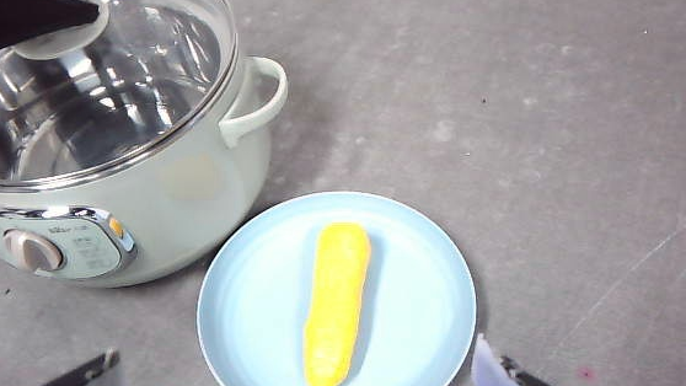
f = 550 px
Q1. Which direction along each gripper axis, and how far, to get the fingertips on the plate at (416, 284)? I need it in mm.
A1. Right by 86mm, down by 97mm and forward by 265mm

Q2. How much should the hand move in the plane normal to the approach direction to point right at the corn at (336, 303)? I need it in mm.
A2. Right by 24mm and down by 95mm

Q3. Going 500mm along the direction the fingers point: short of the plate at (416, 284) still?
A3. No

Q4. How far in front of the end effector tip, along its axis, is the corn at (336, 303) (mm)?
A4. 230mm

